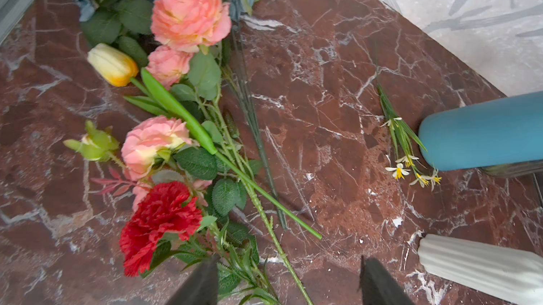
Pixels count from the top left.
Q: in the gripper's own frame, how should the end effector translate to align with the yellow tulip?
You'd go 18.4 cm to the left and 3.6 cm up.

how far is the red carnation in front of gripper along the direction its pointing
Around 8.0 cm to go.

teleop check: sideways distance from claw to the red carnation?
That's 10.4 cm to the left.

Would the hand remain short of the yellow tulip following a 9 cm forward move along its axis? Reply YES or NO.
YES

